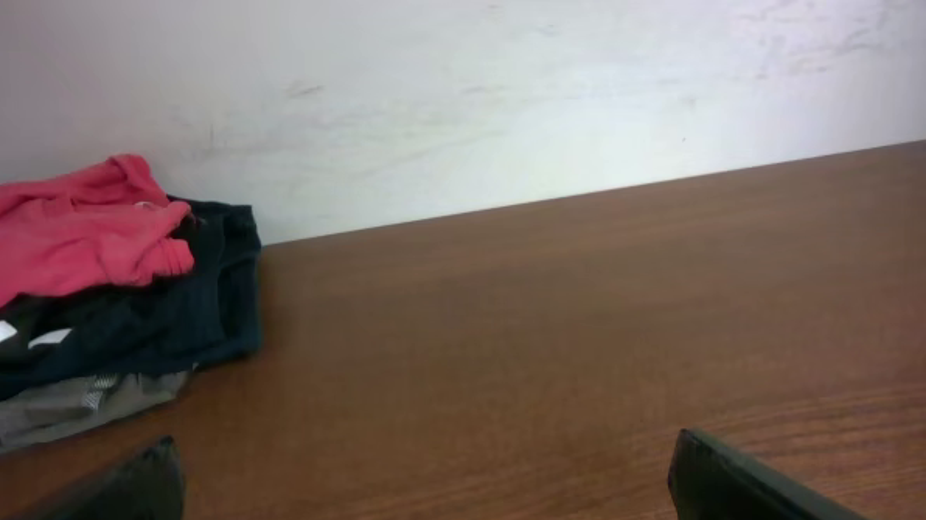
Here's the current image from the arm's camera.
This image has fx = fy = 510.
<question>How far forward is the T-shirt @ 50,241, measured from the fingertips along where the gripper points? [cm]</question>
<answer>approx. 28.0cm</answer>
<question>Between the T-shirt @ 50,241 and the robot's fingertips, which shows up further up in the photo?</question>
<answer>the T-shirt @ 50,241</answer>
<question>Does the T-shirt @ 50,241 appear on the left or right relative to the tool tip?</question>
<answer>left</answer>
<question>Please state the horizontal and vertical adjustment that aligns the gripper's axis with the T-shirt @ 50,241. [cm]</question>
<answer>left by 28.7cm and down by 6.7cm</answer>
